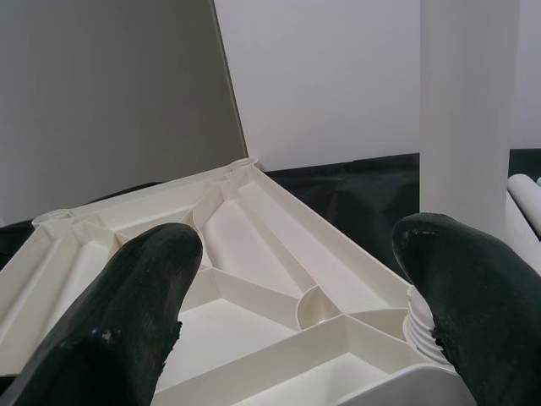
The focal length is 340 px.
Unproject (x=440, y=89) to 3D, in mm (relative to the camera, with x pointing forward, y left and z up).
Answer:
(123, -61, 39)

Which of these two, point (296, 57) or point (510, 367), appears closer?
point (510, 367)

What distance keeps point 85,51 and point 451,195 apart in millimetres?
943

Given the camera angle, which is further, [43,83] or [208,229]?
[43,83]

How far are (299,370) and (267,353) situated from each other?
0.03 metres

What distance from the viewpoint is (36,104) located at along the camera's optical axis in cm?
82.4

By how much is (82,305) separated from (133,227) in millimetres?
425

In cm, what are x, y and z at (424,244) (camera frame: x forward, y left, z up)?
(8.6, -3.9, -1.2)

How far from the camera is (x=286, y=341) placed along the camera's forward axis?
190 millimetres

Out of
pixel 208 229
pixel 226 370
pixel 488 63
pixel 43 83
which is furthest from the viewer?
pixel 43 83

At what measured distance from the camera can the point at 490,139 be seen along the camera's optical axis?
0.398 feet

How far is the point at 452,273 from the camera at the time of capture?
75 mm

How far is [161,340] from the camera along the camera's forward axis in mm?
74

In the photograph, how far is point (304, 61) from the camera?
21.83 inches

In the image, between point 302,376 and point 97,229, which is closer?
point 302,376

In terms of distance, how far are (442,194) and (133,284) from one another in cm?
11.5

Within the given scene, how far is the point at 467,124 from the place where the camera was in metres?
0.12

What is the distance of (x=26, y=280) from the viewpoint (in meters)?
0.34

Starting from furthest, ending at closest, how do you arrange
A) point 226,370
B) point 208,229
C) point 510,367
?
1. point 208,229
2. point 226,370
3. point 510,367

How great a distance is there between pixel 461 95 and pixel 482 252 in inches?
2.89

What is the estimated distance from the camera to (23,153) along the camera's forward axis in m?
0.83

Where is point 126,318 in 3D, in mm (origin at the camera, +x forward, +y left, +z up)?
(60, 26, -21)
